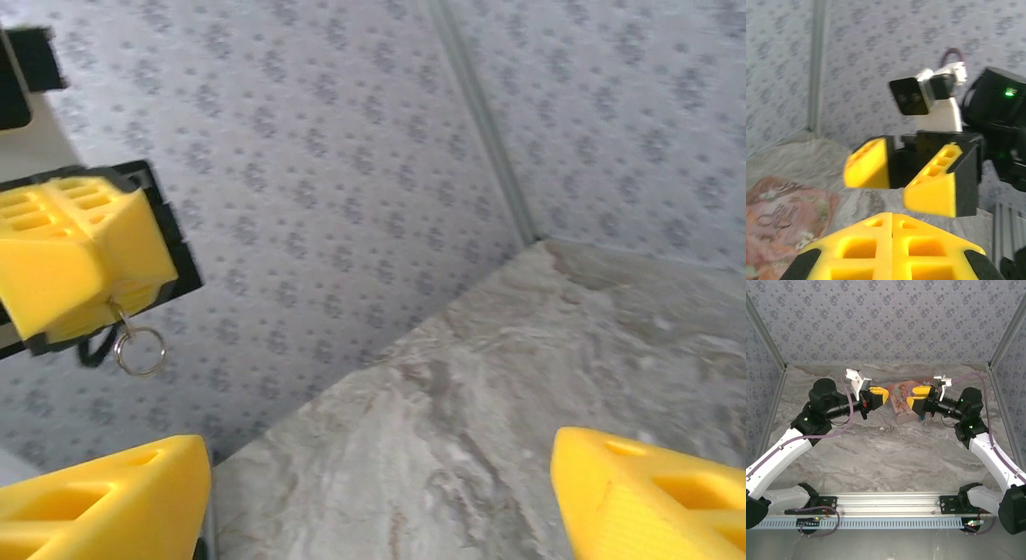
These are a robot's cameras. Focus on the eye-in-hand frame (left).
By how much should the gripper move forward to bring its tips level with the key at [119, 315], in millimeters? Number only.
78
Q: lateral offset of the key at [119, 315] from the end effector's fingertips. (Unit: millimeters)
left by 96
